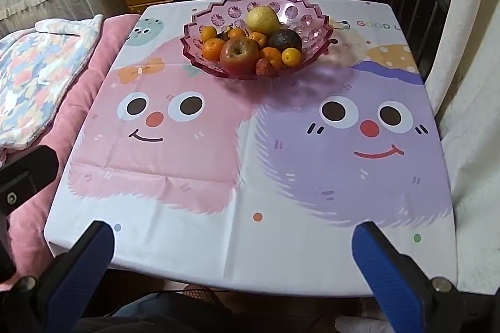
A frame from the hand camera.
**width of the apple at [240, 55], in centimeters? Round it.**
approximately 6 centimeters

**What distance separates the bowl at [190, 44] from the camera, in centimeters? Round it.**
approximately 50 centimeters

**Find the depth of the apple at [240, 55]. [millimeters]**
approximately 434 millimeters

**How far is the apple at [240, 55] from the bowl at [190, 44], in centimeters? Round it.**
approximately 12 centimeters

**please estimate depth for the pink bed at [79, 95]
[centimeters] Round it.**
approximately 77 centimeters

